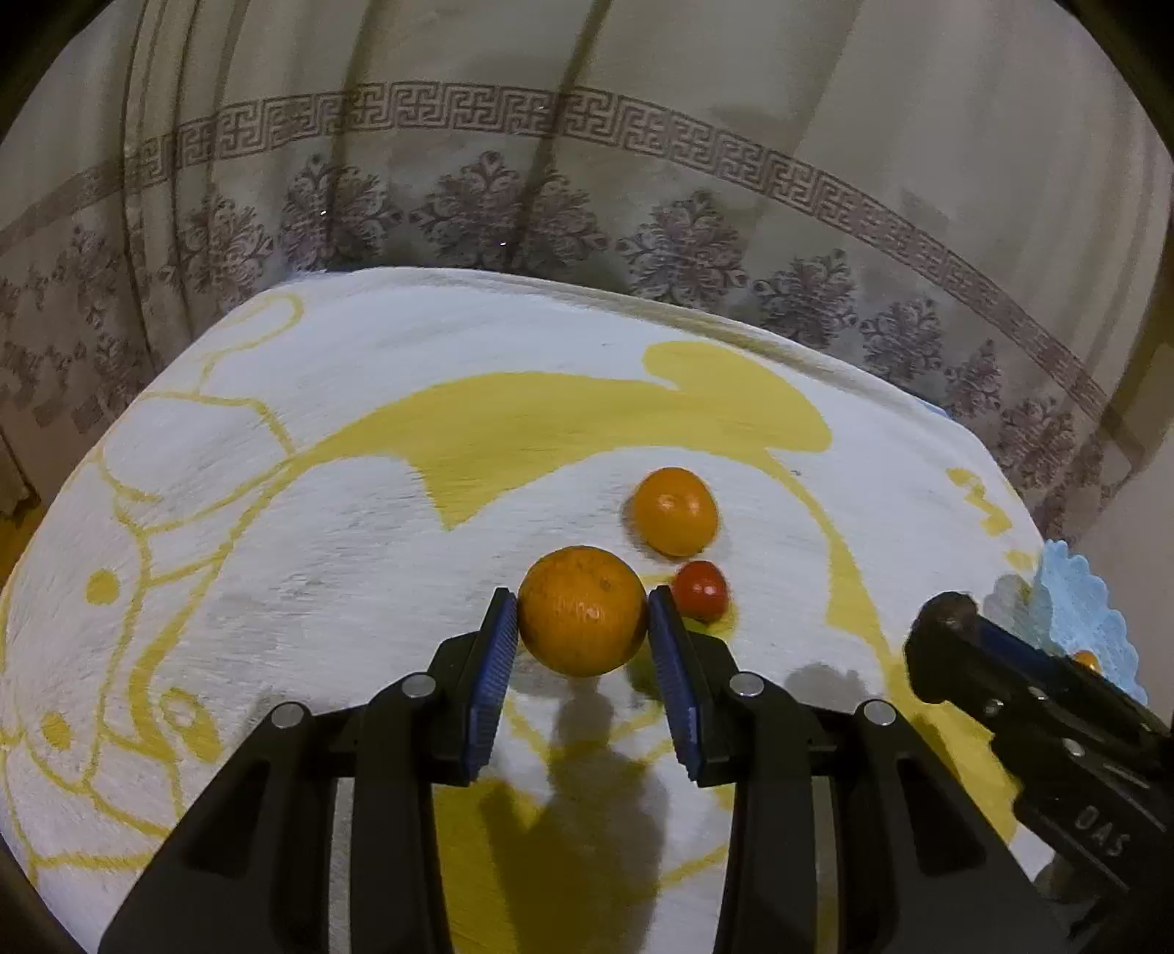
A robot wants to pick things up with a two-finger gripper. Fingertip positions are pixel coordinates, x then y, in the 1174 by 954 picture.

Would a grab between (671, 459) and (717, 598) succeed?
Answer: No

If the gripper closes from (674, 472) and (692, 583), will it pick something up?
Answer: No

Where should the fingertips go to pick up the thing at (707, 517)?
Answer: [[613, 485], [730, 557]]

